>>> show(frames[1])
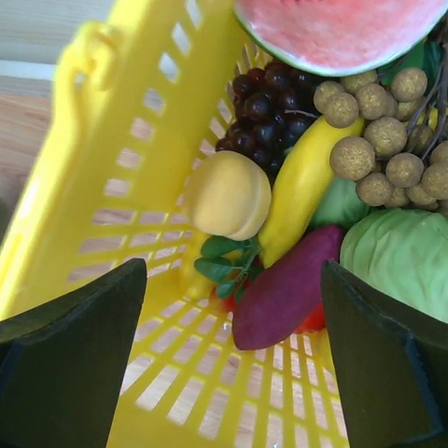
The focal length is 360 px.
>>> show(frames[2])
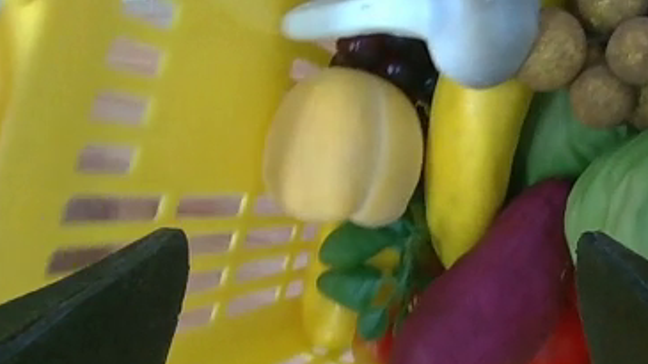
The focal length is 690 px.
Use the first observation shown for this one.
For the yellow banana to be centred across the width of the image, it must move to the left.
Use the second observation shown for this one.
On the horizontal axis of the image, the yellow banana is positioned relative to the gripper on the right.
